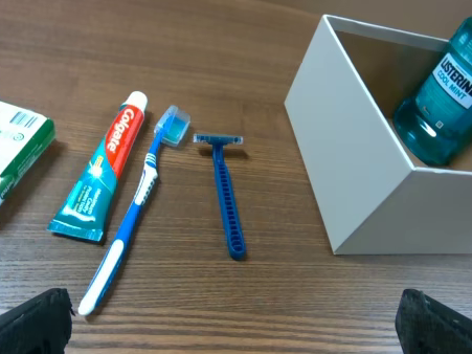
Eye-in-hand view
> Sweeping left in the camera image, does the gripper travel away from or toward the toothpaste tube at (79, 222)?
Toward
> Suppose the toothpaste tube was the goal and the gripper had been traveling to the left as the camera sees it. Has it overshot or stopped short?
Stopped short
